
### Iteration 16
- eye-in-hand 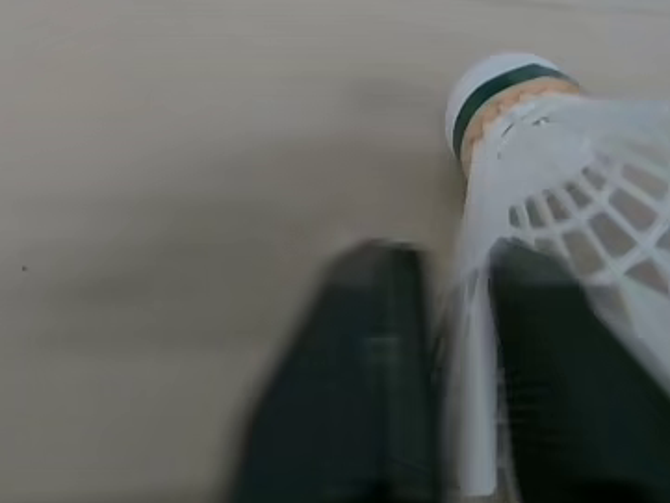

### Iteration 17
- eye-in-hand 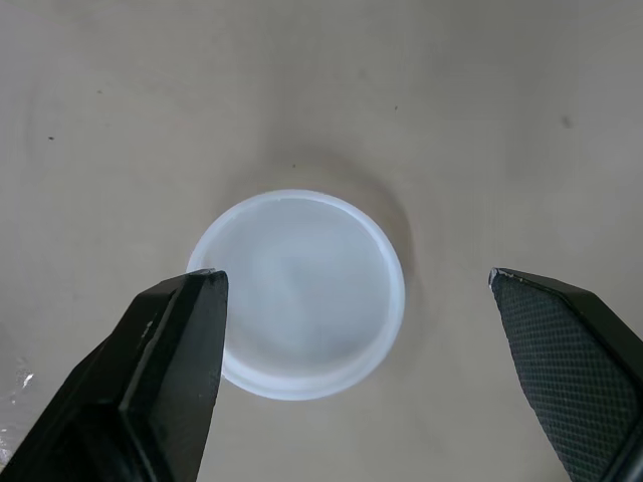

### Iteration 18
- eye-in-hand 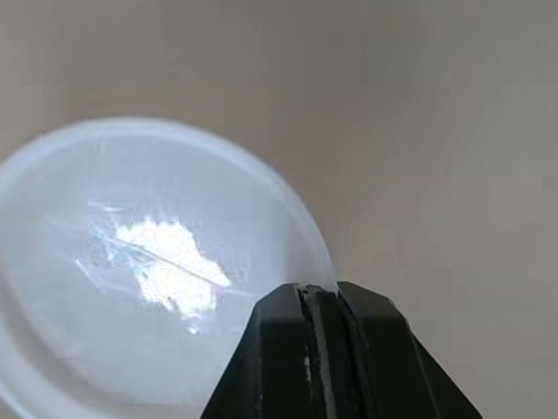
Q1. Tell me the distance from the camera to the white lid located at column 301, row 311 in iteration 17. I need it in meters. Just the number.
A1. 0.118

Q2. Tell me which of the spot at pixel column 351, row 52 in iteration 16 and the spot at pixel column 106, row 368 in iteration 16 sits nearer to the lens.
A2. spot at pixel column 106, row 368 in iteration 16

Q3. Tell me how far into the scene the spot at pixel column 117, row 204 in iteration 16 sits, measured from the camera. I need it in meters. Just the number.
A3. 0.112

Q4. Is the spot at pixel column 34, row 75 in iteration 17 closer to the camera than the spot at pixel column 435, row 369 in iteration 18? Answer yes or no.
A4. no

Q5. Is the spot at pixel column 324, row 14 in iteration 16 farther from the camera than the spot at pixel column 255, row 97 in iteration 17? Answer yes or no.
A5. yes

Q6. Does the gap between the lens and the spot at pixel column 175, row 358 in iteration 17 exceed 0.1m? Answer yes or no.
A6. no

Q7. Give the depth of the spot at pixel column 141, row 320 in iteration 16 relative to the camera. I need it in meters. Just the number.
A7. 0.101

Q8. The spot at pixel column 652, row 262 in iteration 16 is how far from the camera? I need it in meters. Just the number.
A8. 0.129

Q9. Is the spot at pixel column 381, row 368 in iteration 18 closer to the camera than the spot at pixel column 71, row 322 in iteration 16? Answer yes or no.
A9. yes

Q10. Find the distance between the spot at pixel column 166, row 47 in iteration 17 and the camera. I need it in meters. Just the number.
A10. 0.108

